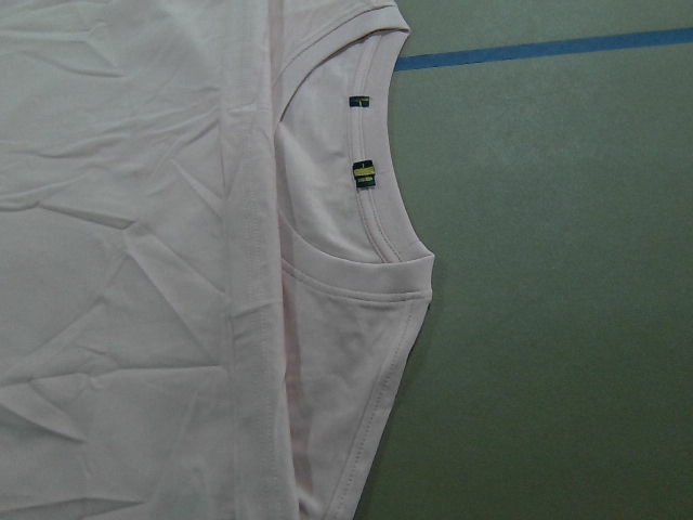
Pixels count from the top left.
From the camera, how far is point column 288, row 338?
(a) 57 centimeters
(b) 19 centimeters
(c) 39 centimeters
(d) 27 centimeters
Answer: d
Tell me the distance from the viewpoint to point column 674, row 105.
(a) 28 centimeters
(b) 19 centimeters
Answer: a
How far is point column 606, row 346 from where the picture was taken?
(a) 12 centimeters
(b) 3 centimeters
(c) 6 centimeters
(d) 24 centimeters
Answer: d
